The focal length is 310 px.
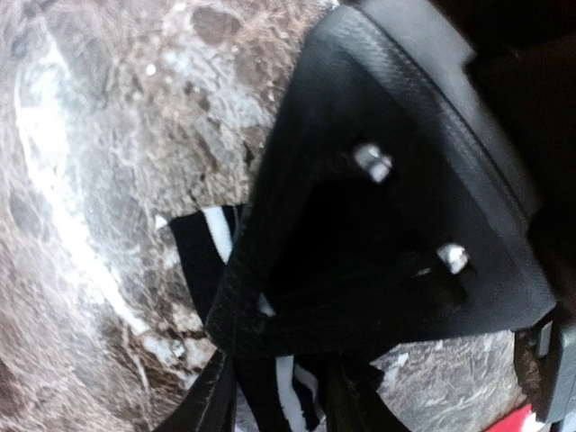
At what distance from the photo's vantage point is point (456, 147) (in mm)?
37

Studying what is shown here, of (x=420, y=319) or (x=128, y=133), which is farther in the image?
(x=128, y=133)

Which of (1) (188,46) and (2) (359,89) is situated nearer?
(2) (359,89)

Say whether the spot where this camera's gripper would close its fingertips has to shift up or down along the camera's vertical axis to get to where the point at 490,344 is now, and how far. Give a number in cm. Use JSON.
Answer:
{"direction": "down", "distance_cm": 2.7}

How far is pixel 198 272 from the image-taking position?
0.289 feet

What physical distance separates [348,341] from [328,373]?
0.079ft

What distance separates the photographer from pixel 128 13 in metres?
0.08

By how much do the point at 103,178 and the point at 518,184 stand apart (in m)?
0.10

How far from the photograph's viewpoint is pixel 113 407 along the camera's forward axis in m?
0.08

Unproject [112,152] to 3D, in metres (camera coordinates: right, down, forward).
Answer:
(-0.050, -0.019, 0.081)

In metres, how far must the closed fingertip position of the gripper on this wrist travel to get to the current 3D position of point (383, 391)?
0.06

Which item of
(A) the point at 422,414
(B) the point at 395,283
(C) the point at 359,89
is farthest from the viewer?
(A) the point at 422,414

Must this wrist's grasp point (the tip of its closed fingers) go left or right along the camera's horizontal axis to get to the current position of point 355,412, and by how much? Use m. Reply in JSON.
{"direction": "right", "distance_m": 0.018}

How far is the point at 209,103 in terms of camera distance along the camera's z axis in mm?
90

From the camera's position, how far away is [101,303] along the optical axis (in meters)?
0.08

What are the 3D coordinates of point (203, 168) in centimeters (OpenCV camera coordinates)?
(-2.3, -1.4, 9.0)

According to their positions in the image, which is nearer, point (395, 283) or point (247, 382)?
point (395, 283)

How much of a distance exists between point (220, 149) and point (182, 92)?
22mm

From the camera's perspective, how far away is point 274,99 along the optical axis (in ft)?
0.32

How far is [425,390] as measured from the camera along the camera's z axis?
5.10 inches

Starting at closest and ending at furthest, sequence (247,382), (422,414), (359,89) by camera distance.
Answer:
(359,89)
(247,382)
(422,414)

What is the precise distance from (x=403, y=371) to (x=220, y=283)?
0.10 m

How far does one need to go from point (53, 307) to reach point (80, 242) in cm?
2.4

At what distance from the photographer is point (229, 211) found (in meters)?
0.09

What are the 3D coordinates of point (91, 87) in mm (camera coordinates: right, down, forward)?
(-58, -39, 77)

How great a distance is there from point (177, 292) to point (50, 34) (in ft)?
0.32

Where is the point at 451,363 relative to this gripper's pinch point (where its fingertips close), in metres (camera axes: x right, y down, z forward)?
(0.092, 0.027, 0.041)
